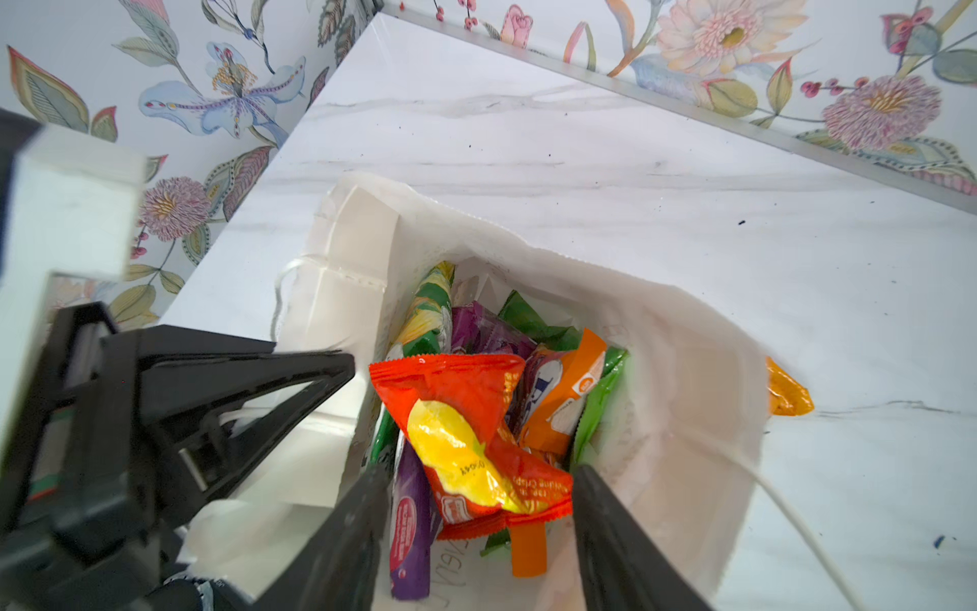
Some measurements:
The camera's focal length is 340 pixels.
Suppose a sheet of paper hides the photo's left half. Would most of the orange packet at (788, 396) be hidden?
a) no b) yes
a
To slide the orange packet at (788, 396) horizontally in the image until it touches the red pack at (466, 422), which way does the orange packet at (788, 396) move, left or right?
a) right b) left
b
